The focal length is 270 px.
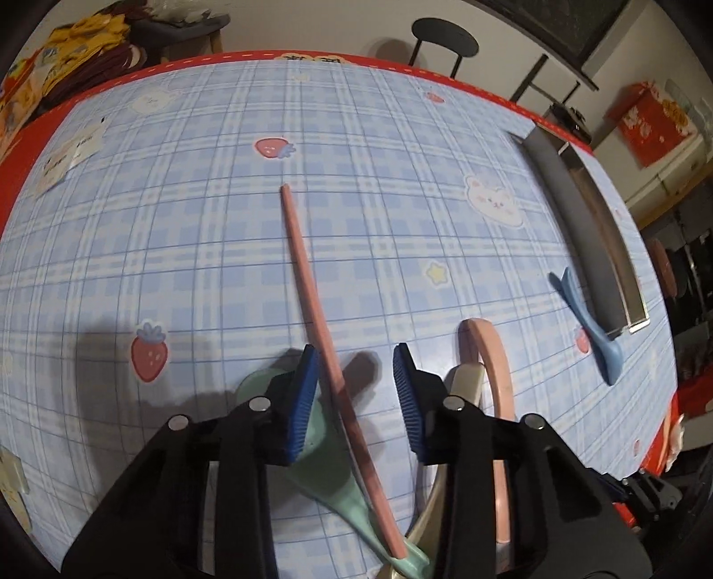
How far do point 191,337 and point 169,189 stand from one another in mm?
104

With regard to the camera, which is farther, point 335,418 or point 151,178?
point 151,178

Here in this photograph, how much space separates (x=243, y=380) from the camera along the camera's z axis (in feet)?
0.392

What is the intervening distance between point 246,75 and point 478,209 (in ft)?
0.903

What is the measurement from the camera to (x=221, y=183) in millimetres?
157

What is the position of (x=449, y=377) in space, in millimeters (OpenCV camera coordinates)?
(53, 53, 145)

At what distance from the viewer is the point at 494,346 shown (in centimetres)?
14.1

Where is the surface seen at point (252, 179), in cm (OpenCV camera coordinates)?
(-6.9, -7.1, 16.3)

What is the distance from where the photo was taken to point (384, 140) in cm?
20.9

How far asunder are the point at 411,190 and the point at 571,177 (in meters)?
0.213

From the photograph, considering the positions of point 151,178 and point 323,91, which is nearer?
point 151,178

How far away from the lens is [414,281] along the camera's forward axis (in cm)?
16.3

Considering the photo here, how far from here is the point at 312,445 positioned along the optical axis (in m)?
0.099

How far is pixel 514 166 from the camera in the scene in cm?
25.6

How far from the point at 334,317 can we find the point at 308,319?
14mm

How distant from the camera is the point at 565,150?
289 mm

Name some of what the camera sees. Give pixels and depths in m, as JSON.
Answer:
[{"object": "green spoon", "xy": [329, 472], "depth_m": 0.097}, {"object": "pink chopstick", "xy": [311, 303], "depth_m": 0.140}]

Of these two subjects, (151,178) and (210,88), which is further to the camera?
(210,88)
